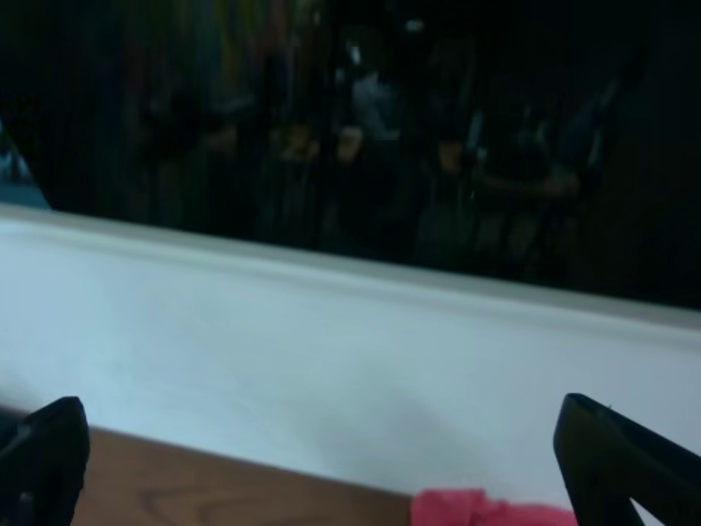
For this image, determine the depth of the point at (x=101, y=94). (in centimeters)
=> 63.5
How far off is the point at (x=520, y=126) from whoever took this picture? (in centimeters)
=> 59.0
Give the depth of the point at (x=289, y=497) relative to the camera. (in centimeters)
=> 74.3
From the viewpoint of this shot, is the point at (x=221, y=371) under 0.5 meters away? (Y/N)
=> N.
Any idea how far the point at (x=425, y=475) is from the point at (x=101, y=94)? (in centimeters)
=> 73.6
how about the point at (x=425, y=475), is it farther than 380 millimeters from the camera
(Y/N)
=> Y.
